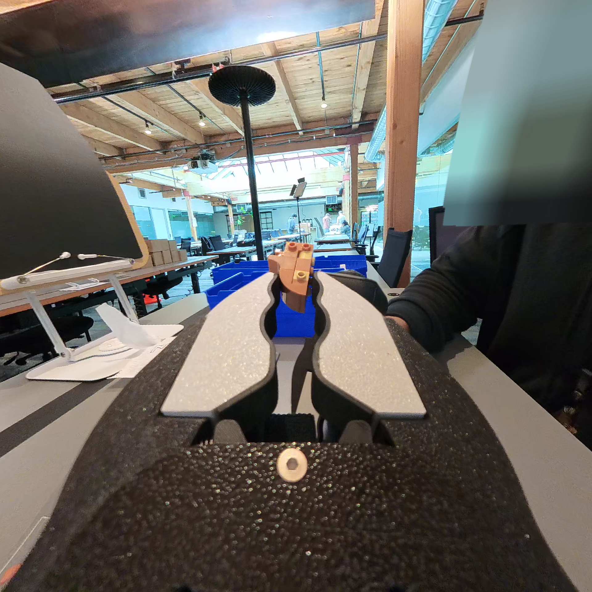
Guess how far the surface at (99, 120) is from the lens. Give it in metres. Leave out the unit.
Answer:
4.75
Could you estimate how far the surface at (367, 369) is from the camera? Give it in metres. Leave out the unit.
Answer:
0.07
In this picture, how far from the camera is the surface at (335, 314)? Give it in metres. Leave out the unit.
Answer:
0.10
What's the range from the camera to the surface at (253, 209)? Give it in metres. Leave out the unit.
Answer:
1.72
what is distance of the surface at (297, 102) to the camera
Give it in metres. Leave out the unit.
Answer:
4.79
